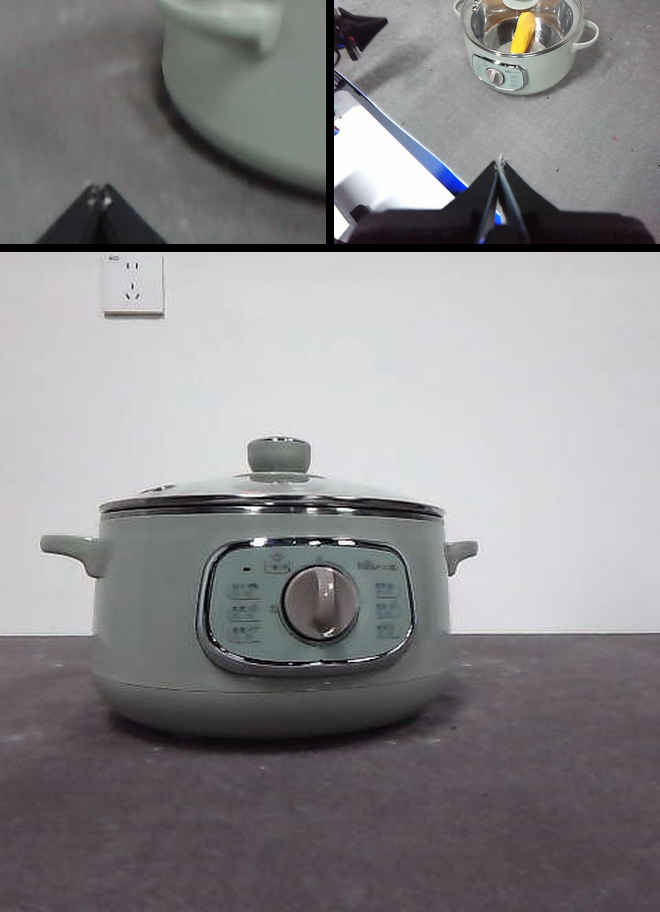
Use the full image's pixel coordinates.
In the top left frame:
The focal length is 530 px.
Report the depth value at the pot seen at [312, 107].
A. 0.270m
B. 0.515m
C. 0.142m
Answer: A
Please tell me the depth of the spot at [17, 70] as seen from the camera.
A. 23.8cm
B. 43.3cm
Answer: B
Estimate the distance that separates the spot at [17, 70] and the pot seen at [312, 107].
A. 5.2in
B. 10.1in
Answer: B
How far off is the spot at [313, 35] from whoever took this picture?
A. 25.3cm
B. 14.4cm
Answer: A
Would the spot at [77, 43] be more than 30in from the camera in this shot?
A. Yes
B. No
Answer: B
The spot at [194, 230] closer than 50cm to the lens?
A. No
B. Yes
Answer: B
